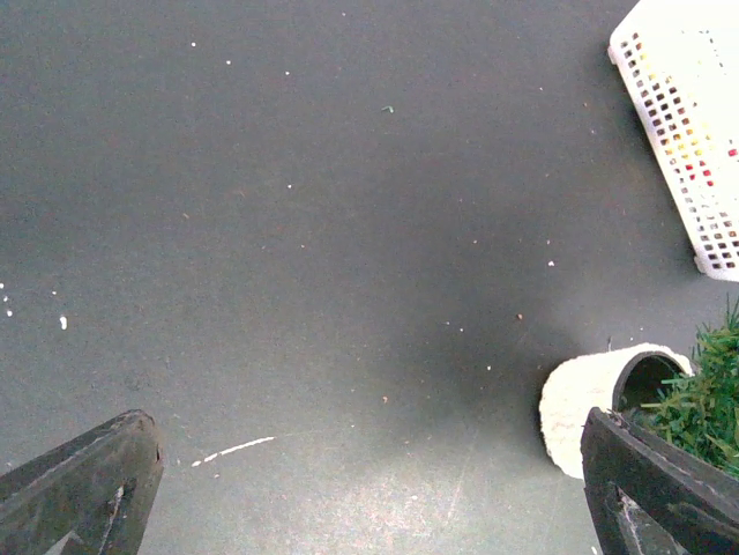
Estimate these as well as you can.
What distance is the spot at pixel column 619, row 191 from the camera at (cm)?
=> About 43.0 cm.
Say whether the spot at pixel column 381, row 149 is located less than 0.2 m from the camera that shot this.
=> No
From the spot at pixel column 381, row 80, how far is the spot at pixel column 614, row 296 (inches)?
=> About 10.7 in.
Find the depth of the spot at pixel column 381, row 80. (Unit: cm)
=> Roughly 31.8 cm from the viewpoint.
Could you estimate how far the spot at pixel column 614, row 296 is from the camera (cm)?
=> I'd say 39.9 cm.
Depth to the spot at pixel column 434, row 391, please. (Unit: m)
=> 0.295 m, roughly.
